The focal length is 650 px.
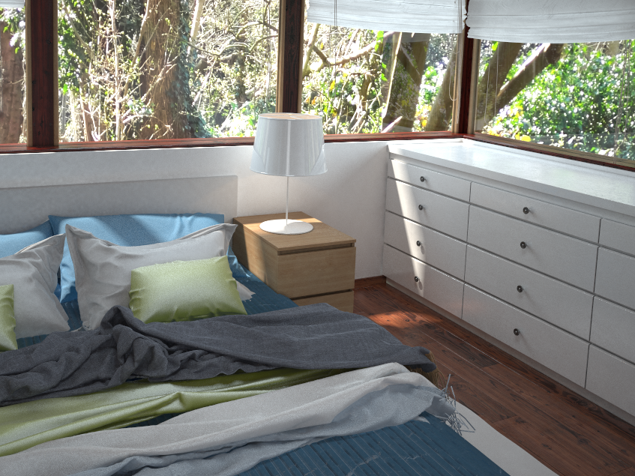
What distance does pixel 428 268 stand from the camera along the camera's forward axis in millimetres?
3799

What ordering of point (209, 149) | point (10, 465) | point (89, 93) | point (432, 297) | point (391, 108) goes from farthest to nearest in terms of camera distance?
point (391, 108) > point (432, 297) > point (209, 149) > point (89, 93) > point (10, 465)

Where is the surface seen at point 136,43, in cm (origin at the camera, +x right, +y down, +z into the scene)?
(-95, -100, 327)

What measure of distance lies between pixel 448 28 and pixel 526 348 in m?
2.08

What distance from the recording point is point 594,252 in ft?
9.17

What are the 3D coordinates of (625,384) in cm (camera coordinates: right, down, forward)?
(122, 57, 276)

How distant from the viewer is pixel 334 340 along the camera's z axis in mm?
2349

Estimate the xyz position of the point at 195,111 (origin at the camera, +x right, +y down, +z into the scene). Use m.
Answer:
(-0.67, -0.69, 3.52)

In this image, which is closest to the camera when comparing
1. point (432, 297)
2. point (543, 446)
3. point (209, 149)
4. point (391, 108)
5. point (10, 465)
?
point (10, 465)

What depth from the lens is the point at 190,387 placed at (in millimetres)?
2160

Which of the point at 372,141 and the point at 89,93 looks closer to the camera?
the point at 89,93

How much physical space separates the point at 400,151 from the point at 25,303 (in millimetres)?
2231

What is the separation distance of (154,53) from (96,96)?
0.38 meters

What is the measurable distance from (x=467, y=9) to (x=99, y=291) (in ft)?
9.68

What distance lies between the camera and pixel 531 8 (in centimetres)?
365

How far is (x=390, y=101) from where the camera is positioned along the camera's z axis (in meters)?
4.11

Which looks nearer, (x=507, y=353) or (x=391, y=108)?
(x=507, y=353)

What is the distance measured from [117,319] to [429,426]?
1.11m

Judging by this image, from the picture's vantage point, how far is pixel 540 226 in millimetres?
3055

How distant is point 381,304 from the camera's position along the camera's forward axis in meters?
3.90

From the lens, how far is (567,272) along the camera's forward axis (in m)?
2.93

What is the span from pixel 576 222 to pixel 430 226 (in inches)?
39.3

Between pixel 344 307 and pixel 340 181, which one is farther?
pixel 340 181
